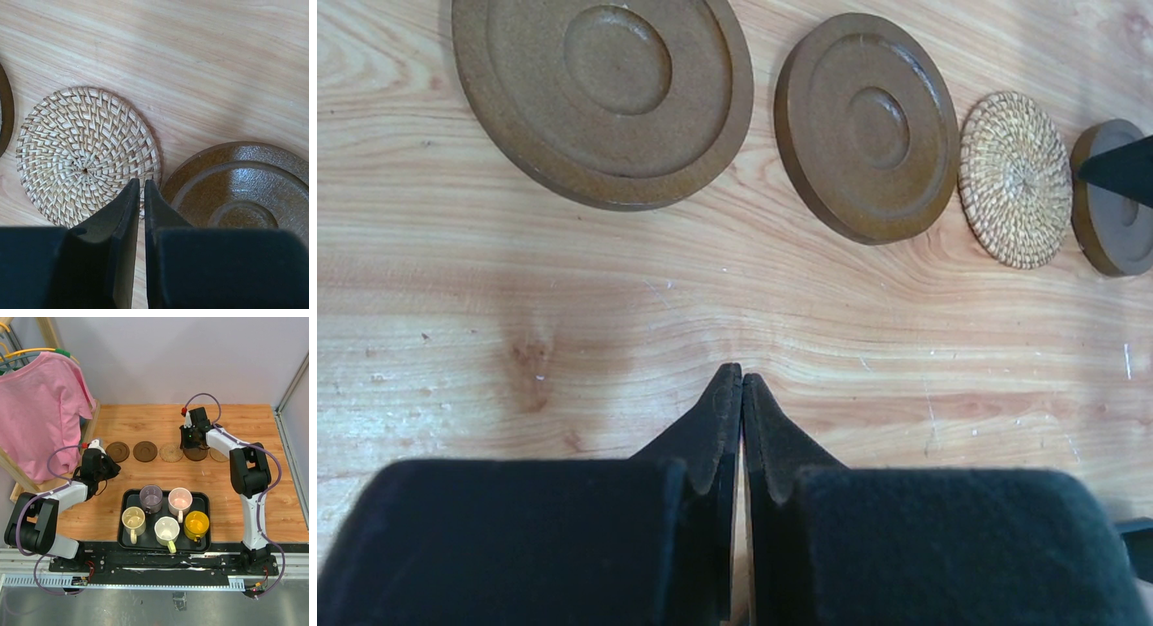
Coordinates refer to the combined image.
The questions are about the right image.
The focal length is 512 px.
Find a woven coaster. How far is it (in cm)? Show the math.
Pixel: (1013, 180)
Edges: (1015, 91), (1015, 267)
Span in pixels = 267 − 91 = 176 px
Physical span ≈ 10.6 cm
Depth = focal length × physical span ÷ span in pixels = 512 × 10.6 ÷ 176 = 30.8 cm
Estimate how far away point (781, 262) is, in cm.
22.8
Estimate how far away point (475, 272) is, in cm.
17.0
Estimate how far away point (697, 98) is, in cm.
20.1
